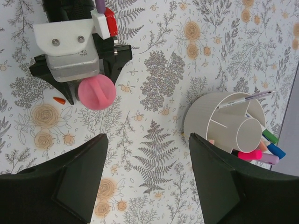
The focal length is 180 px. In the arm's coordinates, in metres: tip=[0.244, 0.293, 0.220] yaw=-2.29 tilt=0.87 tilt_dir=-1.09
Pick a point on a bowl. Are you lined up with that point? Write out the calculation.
Bowl: at (205, 121)
Going straight down, the gripper lands at: (105, 115)
Offset right in the picture ≈ 0.154 m
Offset up in the picture ≈ -0.007 m
Picture right, in the arm's axes = (cos(yaw), sin(yaw)) = (cos(-2.29), sin(-2.29)) = (-0.659, -0.752)
Picture up, in the arm's axes = (-sin(yaw), cos(yaw)) = (0.752, -0.659)
Move = offset right × picture right + offset up × picture up = 0.154 × (-0.659, -0.752) + (-0.007) × (0.752, -0.659) = (-0.107, -0.111) m
Goal = tip + move = (0.244, 0.293) + (-0.107, -0.111) = (0.137, 0.182) m
Distance to move = √((-0.107)² + (-0.111)²) = 0.154 m
Lined up (within 0.02 m)? 0.154 ≥ 0.02, so no
